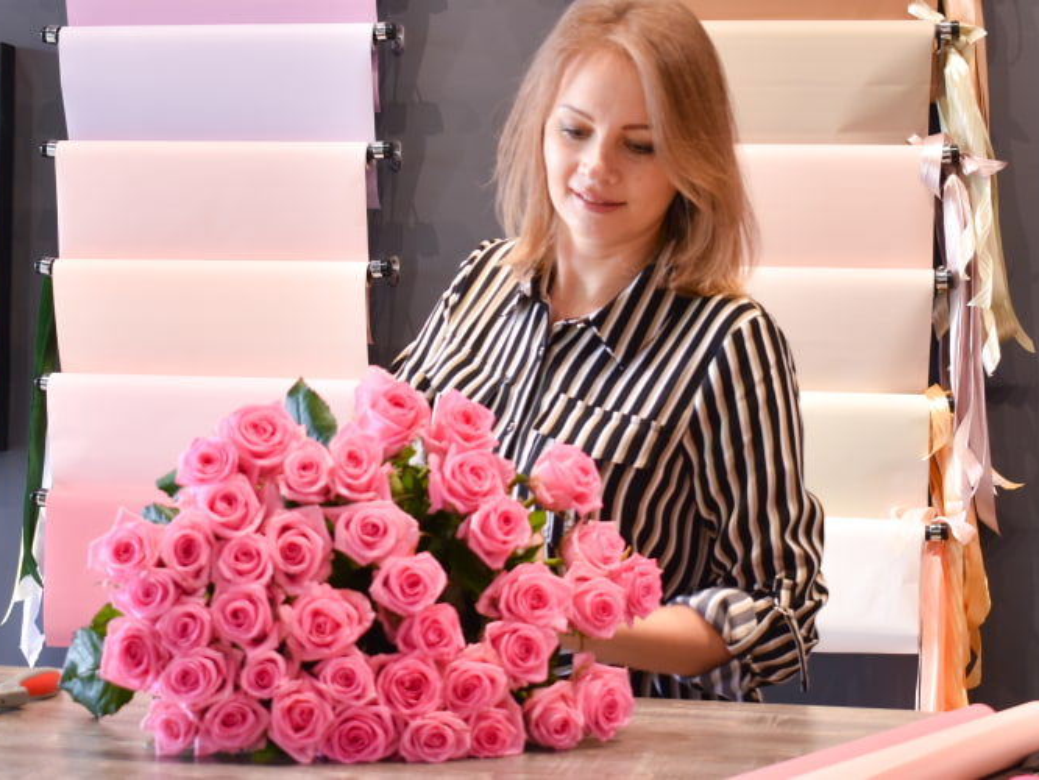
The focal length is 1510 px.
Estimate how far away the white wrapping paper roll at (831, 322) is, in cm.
260.2
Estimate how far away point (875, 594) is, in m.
2.551
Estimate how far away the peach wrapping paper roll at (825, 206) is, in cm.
261.9
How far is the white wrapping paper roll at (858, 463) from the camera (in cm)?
258.0
